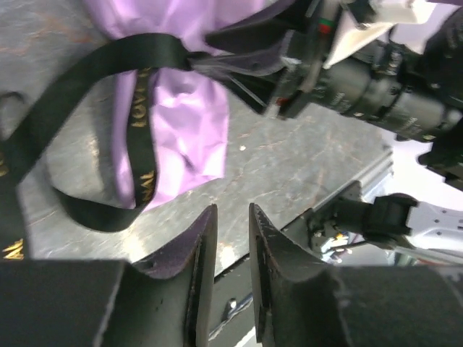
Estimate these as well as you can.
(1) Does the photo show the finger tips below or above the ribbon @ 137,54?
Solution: below
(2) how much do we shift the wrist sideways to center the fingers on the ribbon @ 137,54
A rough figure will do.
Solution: left by 0.07 meters
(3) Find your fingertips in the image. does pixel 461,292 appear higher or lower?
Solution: lower
